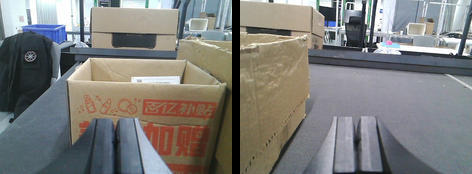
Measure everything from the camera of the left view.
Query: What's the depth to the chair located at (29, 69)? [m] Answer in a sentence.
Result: Along the camera's viewing axis, the chair located at (29, 69) is 1.194m out.
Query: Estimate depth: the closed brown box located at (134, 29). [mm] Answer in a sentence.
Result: The estimated depth of the closed brown box located at (134, 29) from the camera is 898mm.
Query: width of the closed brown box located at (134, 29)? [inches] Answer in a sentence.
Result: Side to side, the width of the closed brown box located at (134, 29) is about 7.6in.
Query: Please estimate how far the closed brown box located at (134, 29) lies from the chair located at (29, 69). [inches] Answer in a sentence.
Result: The distance separating the closed brown box located at (134, 29) and the chair located at (29, 69) is roughly 29.5in.
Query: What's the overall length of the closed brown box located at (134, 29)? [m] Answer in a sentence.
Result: The maximum extent of the closed brown box located at (134, 29) is roughly 0.442m.
